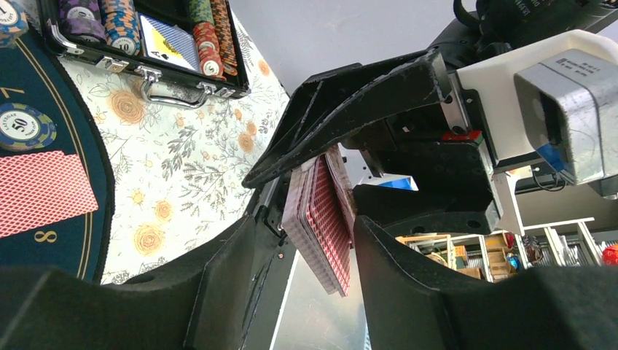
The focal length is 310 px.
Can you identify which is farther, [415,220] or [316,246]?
[415,220]

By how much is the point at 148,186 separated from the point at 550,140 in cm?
40.9

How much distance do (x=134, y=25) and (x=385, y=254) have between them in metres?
0.44

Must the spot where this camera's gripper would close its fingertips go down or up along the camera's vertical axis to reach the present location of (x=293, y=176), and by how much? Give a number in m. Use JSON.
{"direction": "up", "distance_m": 0.020}

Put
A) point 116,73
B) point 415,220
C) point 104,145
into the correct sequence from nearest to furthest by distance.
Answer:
point 415,220 → point 104,145 → point 116,73

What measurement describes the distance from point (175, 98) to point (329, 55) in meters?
0.42

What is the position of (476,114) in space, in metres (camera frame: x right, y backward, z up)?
(0.086, -0.162, 0.033)

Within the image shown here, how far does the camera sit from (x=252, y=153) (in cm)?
59.7

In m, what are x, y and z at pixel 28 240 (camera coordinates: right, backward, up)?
(-0.255, -0.280, -0.056)

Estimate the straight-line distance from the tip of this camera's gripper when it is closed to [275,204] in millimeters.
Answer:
455

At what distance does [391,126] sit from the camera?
196 millimetres

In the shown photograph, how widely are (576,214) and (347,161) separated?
13.902 feet

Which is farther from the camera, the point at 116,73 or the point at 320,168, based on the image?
the point at 116,73

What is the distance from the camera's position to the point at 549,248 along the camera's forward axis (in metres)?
3.64

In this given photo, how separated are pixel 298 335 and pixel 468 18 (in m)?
0.55

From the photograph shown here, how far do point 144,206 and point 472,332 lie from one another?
0.41m

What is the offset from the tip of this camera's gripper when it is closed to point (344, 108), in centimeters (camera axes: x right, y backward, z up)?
(1.9, -1.0, 5.4)

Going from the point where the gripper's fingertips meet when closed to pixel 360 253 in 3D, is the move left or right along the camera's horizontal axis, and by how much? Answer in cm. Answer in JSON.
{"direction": "right", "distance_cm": 2.2}

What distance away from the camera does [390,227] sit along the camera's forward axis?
200 millimetres

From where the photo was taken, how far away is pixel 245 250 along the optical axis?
11.9 centimetres

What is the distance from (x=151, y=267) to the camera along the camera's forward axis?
376 millimetres

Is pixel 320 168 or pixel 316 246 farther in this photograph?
pixel 320 168

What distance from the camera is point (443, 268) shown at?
8.1 centimetres

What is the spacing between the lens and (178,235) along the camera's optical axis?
0.42 m

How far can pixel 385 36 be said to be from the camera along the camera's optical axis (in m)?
0.70

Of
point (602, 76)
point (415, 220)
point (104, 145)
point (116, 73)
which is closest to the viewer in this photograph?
point (602, 76)

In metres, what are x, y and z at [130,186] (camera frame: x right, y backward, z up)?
(-0.219, -0.379, -0.010)
